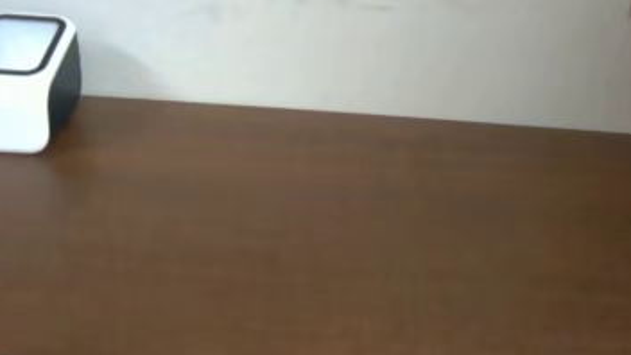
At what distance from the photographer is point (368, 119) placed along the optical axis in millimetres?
626

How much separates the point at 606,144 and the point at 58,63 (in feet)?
1.806

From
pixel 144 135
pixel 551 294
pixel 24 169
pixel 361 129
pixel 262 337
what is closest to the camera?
pixel 262 337

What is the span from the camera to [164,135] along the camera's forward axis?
0.553m

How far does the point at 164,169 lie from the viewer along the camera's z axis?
1.619 feet

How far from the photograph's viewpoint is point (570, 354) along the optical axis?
34.4 cm

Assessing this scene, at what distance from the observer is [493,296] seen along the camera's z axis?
384 mm

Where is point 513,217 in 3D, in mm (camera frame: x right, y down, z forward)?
(161, 33, 475)

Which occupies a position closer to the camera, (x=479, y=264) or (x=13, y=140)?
(x=479, y=264)

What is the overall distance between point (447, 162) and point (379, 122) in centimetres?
10.0

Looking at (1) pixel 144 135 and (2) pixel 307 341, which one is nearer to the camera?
(2) pixel 307 341

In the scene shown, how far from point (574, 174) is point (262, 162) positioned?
296 mm

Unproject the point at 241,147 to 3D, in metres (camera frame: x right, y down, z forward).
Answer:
(-0.069, -0.027, 0.540)

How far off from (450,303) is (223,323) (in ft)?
0.477

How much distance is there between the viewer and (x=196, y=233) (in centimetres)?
41.6

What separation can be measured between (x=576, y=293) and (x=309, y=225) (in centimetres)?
19.2

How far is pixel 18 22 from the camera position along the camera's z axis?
0.527 metres

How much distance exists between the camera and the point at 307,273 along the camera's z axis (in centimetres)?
38.8

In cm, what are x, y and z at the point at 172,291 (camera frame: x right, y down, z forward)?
(-8.9, 7.1, 36.2)

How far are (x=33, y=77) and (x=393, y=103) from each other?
35.2 cm

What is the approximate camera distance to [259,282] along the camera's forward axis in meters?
0.376

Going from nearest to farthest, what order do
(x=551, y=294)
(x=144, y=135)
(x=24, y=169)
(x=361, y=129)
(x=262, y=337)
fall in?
(x=262, y=337)
(x=551, y=294)
(x=24, y=169)
(x=144, y=135)
(x=361, y=129)

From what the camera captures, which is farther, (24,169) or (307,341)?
(24,169)
